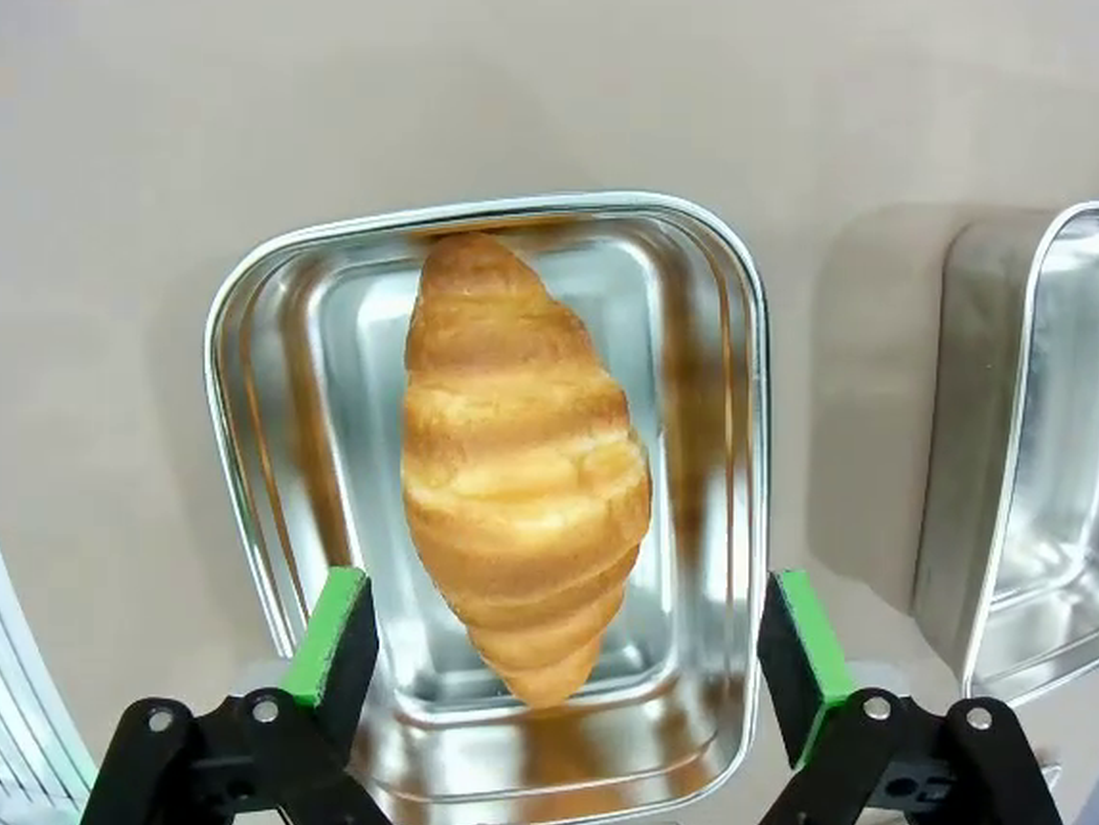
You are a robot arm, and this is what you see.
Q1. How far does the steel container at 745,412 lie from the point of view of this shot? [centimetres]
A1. The depth is 16.7 centimetres.

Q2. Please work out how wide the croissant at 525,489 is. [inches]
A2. About 2.5 inches.

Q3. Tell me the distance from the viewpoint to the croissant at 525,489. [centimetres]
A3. It's about 16.6 centimetres away.

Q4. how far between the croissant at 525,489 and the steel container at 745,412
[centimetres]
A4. Straight line: 5.7 centimetres.

